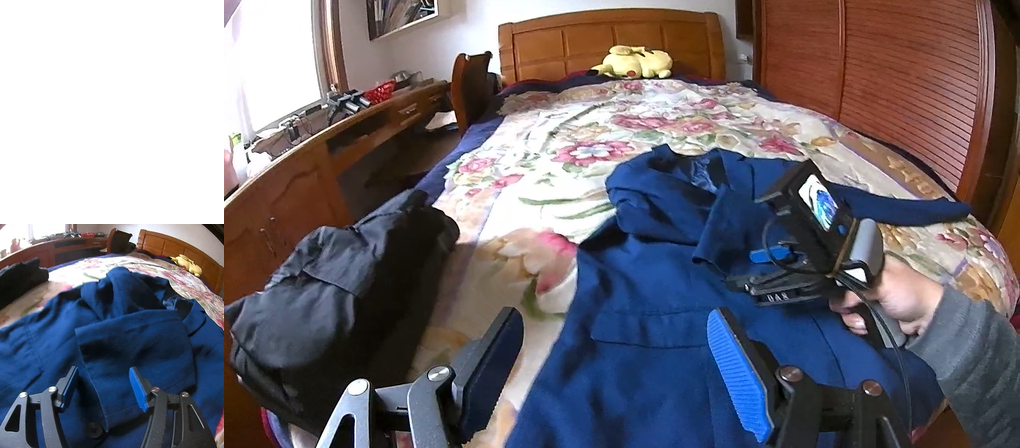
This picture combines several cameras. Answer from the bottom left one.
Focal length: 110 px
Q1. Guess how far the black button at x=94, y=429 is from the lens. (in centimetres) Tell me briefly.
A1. 6.9 cm from the camera.

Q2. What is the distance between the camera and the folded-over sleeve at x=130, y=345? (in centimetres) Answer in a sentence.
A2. Its depth is about 12.2 cm.

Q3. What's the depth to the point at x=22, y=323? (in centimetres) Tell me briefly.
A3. Roughly 14.7 cm from the viewpoint.

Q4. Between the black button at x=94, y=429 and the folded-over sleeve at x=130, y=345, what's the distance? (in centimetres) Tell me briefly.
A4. Estimated: 10.0 cm.

